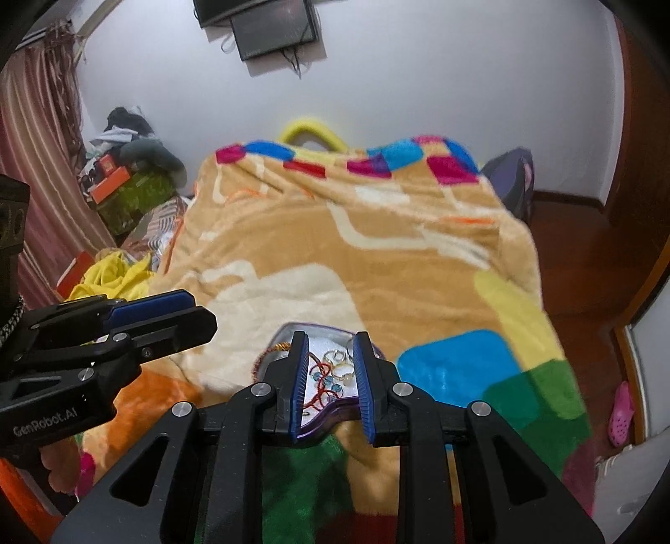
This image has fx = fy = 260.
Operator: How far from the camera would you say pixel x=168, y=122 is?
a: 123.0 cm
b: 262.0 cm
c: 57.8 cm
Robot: a
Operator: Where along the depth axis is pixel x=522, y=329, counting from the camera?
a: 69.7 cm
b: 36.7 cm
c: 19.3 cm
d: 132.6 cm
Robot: c
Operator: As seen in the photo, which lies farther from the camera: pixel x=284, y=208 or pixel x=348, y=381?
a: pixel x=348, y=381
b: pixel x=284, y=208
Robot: b
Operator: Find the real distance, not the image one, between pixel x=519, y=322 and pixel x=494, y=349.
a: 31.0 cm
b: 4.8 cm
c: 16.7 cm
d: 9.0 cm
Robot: b
